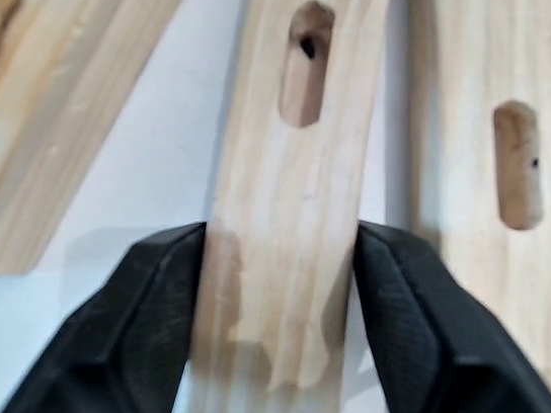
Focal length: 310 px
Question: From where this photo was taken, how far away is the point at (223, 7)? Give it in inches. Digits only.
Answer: 4.4

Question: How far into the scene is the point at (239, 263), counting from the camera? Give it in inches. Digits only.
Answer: 3.2

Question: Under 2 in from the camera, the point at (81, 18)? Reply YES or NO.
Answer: NO

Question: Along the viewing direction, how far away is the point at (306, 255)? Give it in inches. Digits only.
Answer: 3.3

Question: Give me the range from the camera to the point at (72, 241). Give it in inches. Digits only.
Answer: 4.0

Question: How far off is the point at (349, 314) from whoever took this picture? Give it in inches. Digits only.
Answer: 3.7

